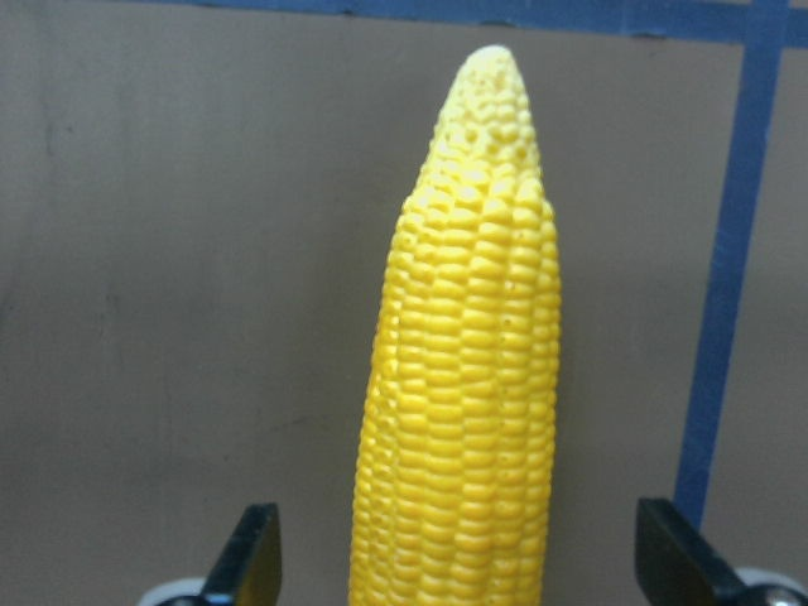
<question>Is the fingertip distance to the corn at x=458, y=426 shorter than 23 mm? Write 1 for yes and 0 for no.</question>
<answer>0</answer>
